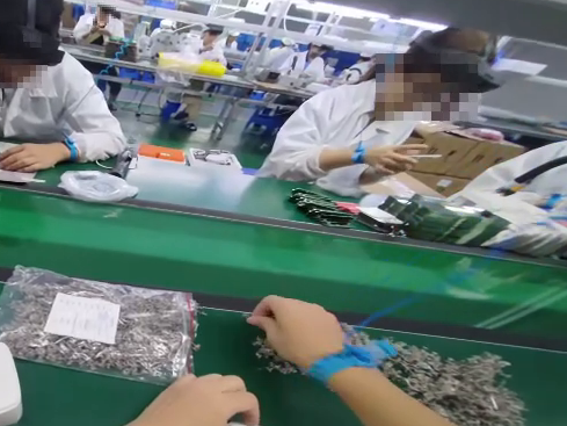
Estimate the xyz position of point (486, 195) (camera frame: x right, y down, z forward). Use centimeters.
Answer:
(49.6, -3.9, 138.8)

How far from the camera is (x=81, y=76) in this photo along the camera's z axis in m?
0.901

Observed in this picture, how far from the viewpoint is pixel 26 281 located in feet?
1.242

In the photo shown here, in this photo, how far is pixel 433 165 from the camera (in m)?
3.801

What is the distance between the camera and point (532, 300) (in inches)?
54.66

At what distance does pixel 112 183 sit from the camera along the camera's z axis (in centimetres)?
75.1

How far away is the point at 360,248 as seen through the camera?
1323 millimetres

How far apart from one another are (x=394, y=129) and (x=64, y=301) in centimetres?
130.8

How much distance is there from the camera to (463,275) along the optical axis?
137.3cm

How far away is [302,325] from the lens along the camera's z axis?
0.403 m

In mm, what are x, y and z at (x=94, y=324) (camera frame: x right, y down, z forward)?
(-189, 157, 351)

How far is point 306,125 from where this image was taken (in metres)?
1.302

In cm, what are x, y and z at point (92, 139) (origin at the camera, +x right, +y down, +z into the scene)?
(-44.0, -25.9, 87.1)

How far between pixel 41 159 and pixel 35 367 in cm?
66.3
